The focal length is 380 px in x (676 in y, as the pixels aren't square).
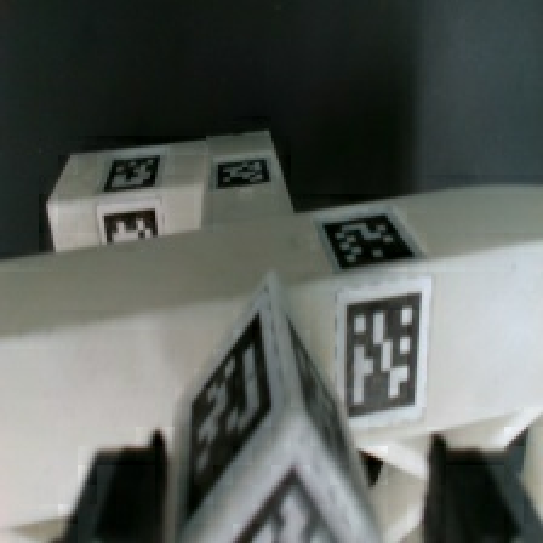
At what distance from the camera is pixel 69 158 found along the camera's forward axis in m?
0.175

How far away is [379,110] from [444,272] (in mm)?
102

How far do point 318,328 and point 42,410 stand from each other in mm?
66

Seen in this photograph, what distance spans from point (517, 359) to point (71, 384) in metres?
0.115

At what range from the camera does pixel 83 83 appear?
169 mm

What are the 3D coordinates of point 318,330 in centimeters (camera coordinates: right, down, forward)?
(1.1, 0.9, 9.5)

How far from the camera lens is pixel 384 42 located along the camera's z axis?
18.2 centimetres

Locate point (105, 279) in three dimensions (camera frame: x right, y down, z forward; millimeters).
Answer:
(-44, 2, 99)

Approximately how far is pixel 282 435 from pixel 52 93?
0.510 ft

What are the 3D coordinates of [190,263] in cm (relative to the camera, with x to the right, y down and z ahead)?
(-2.3, -0.1, 10.2)

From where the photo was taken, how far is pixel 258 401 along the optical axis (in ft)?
0.229

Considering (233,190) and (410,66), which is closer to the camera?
(233,190)

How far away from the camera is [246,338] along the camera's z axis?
7.5cm

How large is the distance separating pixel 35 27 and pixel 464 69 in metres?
0.197

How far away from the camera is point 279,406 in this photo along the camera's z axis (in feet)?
0.214

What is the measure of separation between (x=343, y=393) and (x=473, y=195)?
56 mm

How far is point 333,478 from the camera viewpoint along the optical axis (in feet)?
0.217

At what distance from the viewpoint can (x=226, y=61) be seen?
0.175 m

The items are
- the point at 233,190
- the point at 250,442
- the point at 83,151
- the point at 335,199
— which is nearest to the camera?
the point at 250,442

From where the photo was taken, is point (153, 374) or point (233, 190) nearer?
point (153, 374)

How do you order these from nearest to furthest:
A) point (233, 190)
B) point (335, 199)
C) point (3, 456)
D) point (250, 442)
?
point (250, 442), point (3, 456), point (233, 190), point (335, 199)

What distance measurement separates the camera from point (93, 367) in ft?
0.293

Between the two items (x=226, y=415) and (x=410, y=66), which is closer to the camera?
(x=226, y=415)
